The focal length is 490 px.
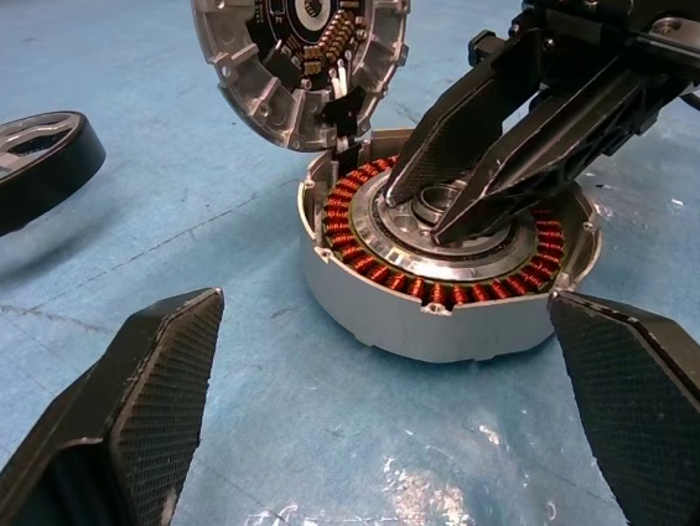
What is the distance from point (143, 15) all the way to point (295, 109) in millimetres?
266

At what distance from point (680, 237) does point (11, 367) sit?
235 millimetres

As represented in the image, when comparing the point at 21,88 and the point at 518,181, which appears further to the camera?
the point at 21,88

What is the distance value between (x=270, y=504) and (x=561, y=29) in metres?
0.16

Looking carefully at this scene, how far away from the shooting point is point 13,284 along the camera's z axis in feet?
0.51

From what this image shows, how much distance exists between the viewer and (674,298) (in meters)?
0.17

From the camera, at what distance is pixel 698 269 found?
0.18m

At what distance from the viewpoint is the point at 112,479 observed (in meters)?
0.06

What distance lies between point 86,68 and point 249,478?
0.26 metres

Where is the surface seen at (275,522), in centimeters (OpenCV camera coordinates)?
(-1.7, 5.9, 10.9)

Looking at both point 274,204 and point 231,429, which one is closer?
point 231,429

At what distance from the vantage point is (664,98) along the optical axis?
14.0 cm

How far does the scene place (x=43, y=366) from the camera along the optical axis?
0.13 metres

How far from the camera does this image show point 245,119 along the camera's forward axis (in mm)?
139

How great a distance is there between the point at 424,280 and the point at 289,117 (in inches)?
2.62

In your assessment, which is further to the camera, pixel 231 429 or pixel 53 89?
pixel 53 89

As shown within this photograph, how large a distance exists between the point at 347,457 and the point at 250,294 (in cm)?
6.1

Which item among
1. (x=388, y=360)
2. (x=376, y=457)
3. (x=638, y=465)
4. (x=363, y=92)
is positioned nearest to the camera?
(x=638, y=465)

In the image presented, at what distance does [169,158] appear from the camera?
212 mm

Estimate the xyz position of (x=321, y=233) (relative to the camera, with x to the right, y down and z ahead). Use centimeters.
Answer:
(-0.9, -0.9, 14.8)

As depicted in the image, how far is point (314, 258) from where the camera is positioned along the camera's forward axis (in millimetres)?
138

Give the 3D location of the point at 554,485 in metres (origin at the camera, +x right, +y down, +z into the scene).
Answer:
(0.050, 0.054, 0.118)

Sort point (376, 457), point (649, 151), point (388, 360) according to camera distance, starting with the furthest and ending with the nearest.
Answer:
point (649, 151), point (388, 360), point (376, 457)
